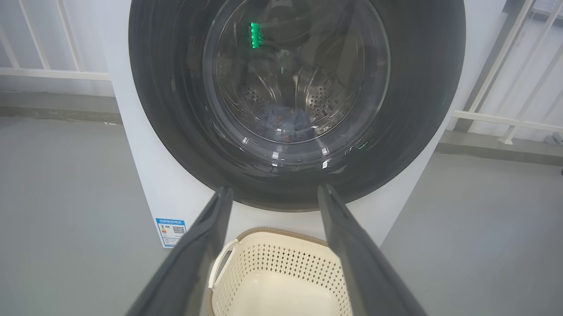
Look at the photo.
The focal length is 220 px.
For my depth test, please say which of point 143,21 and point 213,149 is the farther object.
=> point 213,149
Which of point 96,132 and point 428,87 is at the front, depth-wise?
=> point 428,87
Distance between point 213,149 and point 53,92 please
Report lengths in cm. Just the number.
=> 130.8
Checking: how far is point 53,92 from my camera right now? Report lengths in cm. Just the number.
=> 106.4
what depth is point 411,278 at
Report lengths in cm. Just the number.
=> 55.7
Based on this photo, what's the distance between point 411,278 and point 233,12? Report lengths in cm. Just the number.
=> 72.7
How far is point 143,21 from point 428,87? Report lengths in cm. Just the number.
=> 41.1
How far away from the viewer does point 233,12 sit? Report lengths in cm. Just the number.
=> 30.6
